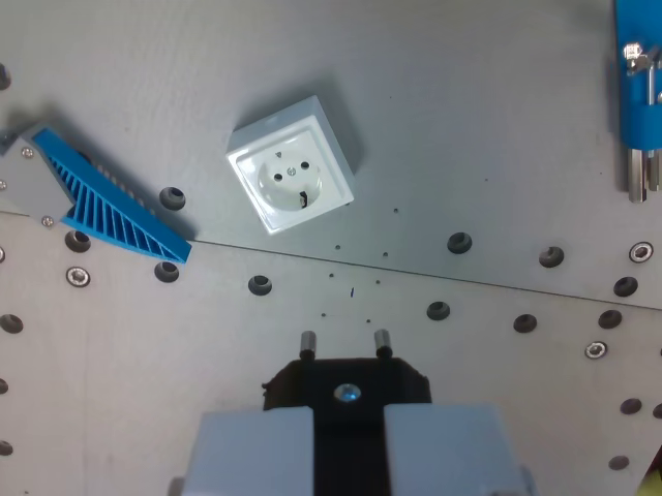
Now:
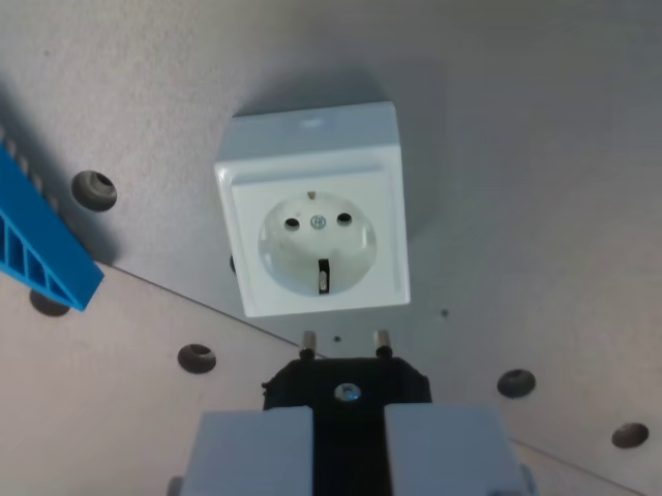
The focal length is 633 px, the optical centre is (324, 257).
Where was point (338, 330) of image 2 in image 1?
[335, 238]
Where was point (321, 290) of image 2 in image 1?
[302, 206]
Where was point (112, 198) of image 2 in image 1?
[183, 201]
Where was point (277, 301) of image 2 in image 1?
[282, 220]
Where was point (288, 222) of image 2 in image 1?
[275, 177]
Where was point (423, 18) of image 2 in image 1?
[313, 45]
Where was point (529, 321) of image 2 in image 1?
[448, 199]
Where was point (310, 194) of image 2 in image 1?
[278, 154]
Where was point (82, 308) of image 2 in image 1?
[184, 261]
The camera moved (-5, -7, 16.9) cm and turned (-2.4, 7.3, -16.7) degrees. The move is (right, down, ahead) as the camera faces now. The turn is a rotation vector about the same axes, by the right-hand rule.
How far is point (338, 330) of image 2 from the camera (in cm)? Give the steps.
In image 1: (335, 238)
Lens distortion: small
Corrected for the turn = (335, 238) rotated by (2.4, -7.3, 16.7) degrees = (264, 204)
Disparity in y = 204 - 330 = -126 px
Pixels from centre = 204 - 257 = -53 px
Depth = (focal length * move down - pixels from centre * move ahead) / disparity = (633 * (-7) - (-53) * 16.9) / (-126) = (-4431 - (-895.7)) / (-126) = -3535.3 / (-126) = 28.1 cm
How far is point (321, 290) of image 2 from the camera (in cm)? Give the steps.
In image 1: (302, 206)
Lens distortion: small
Corrected for the turn = (302, 206) rotated by (2.4, -7.3, 16.7) degrees = (241, 163)
Disparity in y = 163 - 290 = -127 px
Pixels from centre = 163 - 257 = -94 px
Depth = (focal length * move down - pixels from centre * move ahead) / disparity = (633 * (-7) - (-94) * 16.9) / (-127) = (-4431 - (-1588.6)) / (-127) = -2842.4 / (-127) = 22.4 cm
